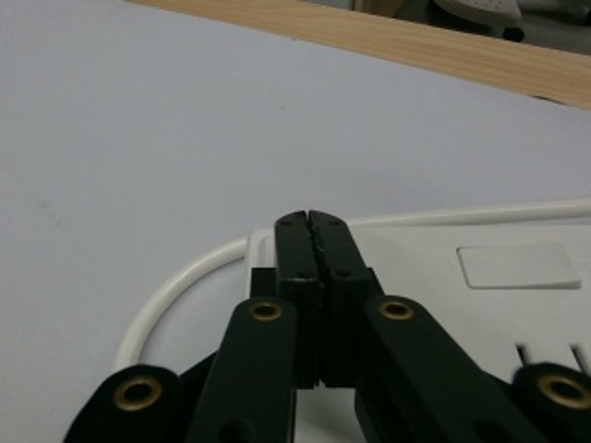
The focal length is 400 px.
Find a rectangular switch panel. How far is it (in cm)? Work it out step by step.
Location: (518, 264)
Endpoints: (463, 269), (573, 264)
Apparent span = sqrt((573 - 463)**2 + (269 - 264)**2) = 110 px
True span ~ 3.0 cm
Depth = focal length * true span / apparent span = 400 * 3.0 / 110 = 10.9 cm
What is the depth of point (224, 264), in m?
0.147
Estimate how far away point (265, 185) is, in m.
0.173
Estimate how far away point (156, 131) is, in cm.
20.2
